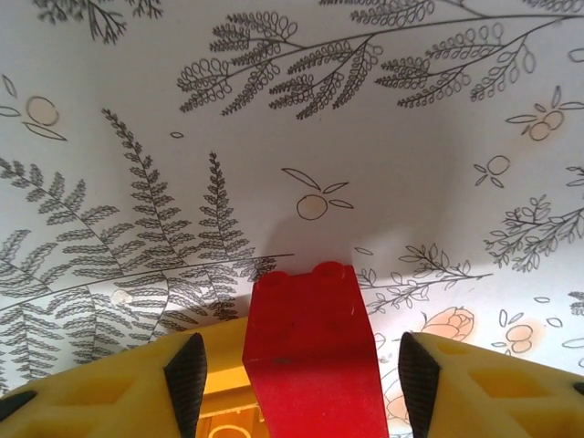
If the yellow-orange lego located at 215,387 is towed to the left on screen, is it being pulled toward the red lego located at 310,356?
no
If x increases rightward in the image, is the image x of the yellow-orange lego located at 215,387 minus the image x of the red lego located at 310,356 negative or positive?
negative
